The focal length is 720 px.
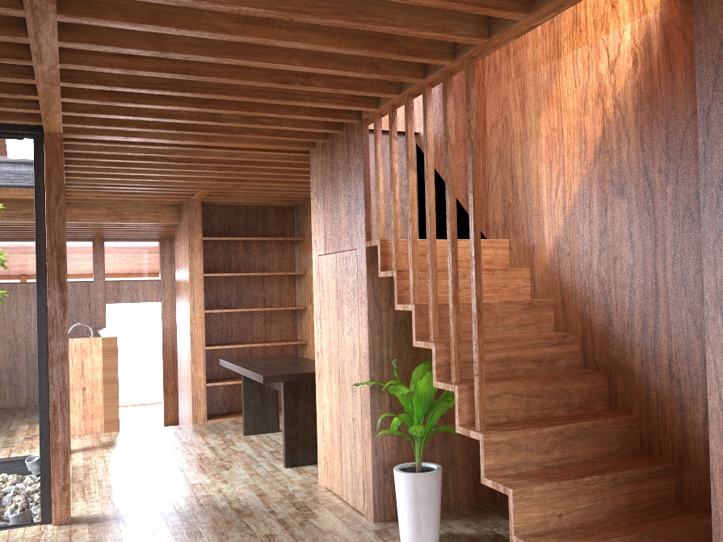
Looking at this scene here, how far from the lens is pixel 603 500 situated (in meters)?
2.88

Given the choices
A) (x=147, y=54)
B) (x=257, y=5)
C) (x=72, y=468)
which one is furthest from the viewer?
(x=72, y=468)

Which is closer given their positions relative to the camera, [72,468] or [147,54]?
[147,54]

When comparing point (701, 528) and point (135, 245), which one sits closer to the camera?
point (701, 528)

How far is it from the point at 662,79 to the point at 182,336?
606cm

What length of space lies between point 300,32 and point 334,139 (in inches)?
66.3

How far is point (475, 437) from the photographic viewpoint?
2.98 metres

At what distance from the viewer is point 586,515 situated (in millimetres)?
2851

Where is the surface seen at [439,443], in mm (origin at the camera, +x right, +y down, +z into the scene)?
(463, 1017, 4206)

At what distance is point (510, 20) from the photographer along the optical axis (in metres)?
2.70

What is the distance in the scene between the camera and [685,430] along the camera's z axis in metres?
2.98

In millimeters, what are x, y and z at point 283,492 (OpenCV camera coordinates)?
(-511, 1460, 4730)

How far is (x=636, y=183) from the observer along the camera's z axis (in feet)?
10.6

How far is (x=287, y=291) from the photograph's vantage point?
26.9ft

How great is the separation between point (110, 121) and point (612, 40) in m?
2.76

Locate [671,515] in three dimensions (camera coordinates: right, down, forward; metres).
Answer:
(1.27, 1.00, 2.88)

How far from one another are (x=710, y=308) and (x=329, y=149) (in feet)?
10.2

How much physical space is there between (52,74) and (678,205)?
276cm

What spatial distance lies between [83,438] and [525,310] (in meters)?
4.87

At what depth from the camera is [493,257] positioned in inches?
163

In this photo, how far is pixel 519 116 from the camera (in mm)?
4074

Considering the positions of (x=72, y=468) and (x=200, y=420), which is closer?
(x=72, y=468)

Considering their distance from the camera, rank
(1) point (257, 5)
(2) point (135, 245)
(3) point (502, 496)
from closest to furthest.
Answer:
(1) point (257, 5), (3) point (502, 496), (2) point (135, 245)
